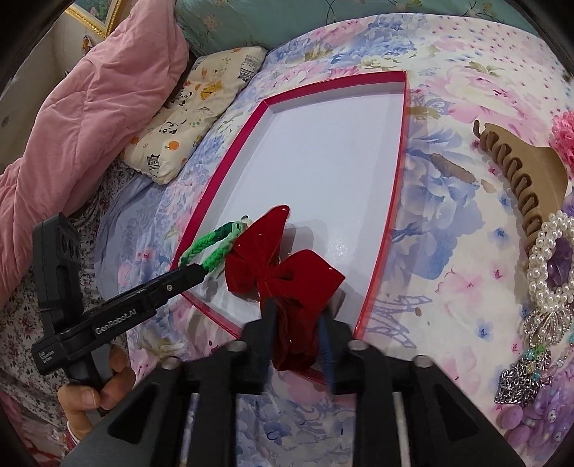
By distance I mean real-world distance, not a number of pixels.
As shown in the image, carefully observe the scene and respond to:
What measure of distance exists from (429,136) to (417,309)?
149 millimetres

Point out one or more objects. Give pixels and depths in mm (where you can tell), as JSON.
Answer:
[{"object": "red velvet bow", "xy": [284, 269], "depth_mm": 143}, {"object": "green braided hair tie", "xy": [211, 246]}, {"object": "pink quilt", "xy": [82, 108]}, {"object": "pearl bracelet", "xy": [546, 255]}, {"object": "silver brooch", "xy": [528, 374]}, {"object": "shallow red-rimmed white tray", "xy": [398, 150]}]

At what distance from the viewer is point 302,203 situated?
197mm

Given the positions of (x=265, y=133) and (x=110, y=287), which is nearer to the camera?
(x=265, y=133)

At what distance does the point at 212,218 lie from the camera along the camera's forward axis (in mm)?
257

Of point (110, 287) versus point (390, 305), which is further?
point (110, 287)

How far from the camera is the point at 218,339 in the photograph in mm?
185

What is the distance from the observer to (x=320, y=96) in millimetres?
241

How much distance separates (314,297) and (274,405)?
96 millimetres

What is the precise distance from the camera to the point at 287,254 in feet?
0.600

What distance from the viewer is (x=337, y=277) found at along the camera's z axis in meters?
0.128

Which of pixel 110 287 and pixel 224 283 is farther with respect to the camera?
pixel 110 287

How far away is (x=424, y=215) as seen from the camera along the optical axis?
13.6 centimetres

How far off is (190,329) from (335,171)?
222mm

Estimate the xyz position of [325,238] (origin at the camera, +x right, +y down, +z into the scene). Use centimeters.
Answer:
(2.7, -0.6, 17.0)

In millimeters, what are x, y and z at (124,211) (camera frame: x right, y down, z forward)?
(-436, -93, 450)

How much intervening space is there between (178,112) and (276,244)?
1.773 feet

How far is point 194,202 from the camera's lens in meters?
0.313
